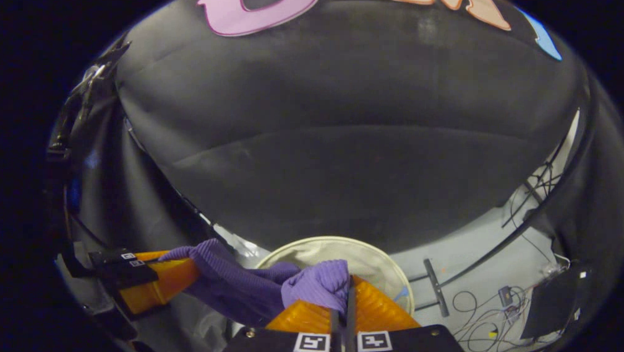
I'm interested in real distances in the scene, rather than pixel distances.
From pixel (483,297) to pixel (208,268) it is 99cm.
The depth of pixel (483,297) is 44cm.
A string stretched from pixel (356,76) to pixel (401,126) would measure 14cm.
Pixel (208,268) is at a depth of 14cm.
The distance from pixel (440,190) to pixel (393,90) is 34cm.
